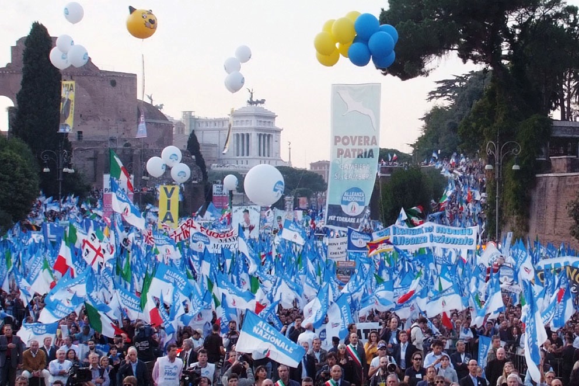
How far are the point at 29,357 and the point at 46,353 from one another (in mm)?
652

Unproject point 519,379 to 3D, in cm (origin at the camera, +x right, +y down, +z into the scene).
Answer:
(202, 164, 949)

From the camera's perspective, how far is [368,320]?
612 inches

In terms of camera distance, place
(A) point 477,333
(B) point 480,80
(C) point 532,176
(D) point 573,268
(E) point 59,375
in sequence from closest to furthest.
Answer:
(E) point 59,375 → (A) point 477,333 → (D) point 573,268 → (C) point 532,176 → (B) point 480,80

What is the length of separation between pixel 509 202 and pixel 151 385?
27455mm

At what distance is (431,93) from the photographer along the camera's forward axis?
7625cm

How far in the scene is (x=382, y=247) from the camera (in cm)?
1966

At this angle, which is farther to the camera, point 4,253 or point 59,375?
point 4,253

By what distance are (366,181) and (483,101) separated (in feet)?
74.4

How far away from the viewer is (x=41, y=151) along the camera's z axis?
194ft

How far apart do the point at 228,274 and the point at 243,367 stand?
342 inches

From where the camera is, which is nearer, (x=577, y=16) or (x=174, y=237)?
(x=174, y=237)

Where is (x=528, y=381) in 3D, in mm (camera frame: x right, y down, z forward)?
(2438, 1917, 11000)

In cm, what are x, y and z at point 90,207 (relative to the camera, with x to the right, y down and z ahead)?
(-1025, 75, 5559)

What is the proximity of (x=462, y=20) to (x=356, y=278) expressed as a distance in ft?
72.7

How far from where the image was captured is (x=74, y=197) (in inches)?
2409

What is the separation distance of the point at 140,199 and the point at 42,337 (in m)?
63.7

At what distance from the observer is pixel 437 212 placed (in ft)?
135

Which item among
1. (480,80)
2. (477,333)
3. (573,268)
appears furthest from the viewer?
(480,80)

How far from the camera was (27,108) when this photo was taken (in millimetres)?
59562

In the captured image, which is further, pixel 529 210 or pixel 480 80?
pixel 480 80

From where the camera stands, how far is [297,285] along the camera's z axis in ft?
56.8

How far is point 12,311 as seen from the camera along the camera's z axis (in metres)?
17.6
